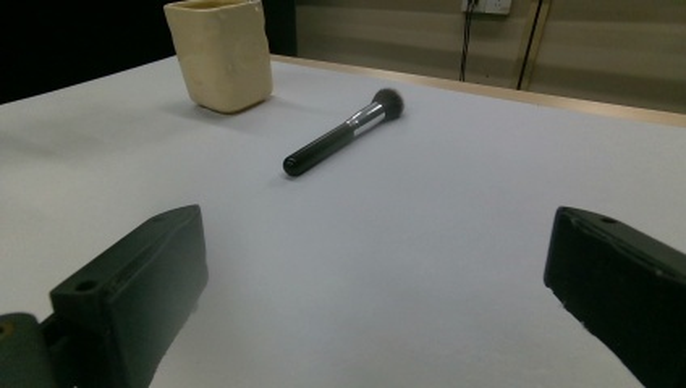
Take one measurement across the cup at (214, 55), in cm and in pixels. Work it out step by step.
Physical size ≈ 9.8 cm
Edge pixels: (178, 61), (268, 47)
Size in the image = √((268 − 178)² + (61 − 47)²) = 91 px
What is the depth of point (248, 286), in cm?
19.9
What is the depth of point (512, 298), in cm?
18.6
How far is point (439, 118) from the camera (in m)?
0.37
